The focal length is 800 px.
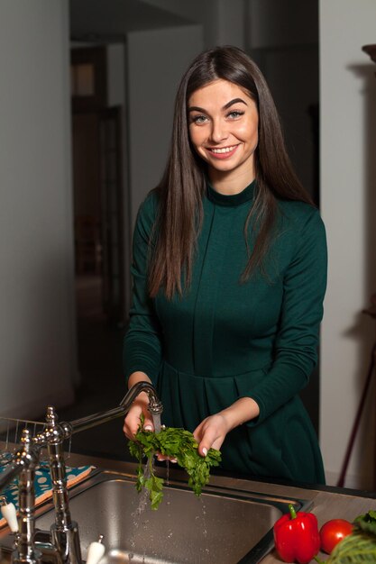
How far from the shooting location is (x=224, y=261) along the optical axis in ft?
6.36

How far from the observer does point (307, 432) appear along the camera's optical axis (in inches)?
80.0

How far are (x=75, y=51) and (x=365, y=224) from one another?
6.48 meters

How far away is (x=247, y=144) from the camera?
182cm

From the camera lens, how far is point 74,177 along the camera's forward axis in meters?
13.9

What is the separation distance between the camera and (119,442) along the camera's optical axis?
4.81 m

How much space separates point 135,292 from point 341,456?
222 centimetres

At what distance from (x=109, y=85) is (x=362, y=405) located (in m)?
6.15

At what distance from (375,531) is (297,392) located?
0.77 metres

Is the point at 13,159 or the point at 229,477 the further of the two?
the point at 13,159

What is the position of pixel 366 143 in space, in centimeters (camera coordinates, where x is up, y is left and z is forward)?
(65, -84, 374)

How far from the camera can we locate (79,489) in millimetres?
1673

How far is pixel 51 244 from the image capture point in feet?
17.8

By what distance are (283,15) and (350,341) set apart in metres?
4.44

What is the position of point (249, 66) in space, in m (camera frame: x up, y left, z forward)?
(0.49, -0.14, 1.82)

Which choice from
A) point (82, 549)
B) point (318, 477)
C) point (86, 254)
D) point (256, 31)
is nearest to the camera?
point (82, 549)

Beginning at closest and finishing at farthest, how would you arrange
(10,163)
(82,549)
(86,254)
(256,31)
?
1. (82,549)
2. (10,163)
3. (256,31)
4. (86,254)

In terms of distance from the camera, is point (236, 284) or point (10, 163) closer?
point (236, 284)

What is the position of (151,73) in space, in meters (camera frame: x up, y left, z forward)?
(1.97, 0.34, 7.51)

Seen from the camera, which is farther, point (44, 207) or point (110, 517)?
point (44, 207)

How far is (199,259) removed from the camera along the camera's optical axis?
6.44 feet

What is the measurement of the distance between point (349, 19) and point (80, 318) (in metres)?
6.21

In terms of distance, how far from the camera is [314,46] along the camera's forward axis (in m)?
7.44
